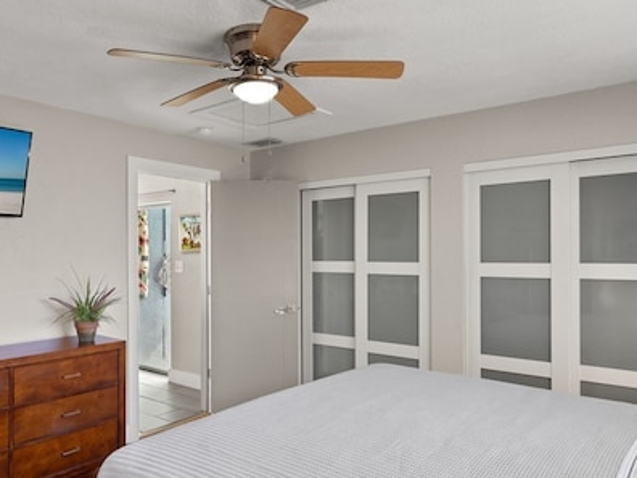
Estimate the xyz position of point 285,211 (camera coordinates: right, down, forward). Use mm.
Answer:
(-308, -239, 4554)

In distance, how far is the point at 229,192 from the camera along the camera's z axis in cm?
451

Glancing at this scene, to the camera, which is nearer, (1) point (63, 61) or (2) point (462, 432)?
(2) point (462, 432)

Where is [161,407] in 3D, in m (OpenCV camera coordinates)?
(-1.50, 1.61, 4.70)

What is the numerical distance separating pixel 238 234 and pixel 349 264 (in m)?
1.02

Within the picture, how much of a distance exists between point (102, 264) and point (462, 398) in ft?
8.49

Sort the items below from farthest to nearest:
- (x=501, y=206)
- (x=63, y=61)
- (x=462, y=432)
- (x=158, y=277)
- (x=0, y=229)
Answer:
1. (x=158, y=277)
2. (x=501, y=206)
3. (x=0, y=229)
4. (x=63, y=61)
5. (x=462, y=432)

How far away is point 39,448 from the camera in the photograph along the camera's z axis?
277cm

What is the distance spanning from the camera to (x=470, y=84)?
324 cm

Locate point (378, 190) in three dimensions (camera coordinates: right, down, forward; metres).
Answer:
(0.49, -0.40, 4.39)

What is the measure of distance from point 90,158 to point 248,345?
6.69 ft

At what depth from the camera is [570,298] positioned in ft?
11.7

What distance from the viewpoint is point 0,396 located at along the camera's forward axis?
8.54 ft

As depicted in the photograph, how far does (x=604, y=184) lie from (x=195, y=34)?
8.91 feet

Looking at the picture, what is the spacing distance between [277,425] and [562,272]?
7.90 feet

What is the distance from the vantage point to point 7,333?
3.04m

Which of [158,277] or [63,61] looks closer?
[63,61]

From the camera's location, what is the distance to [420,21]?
234 centimetres

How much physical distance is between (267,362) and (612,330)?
2538 millimetres

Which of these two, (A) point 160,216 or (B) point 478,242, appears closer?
(B) point 478,242

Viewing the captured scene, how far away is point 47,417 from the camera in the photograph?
9.26 ft

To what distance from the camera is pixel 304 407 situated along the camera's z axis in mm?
2274

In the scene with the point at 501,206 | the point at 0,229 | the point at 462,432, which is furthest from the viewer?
the point at 501,206
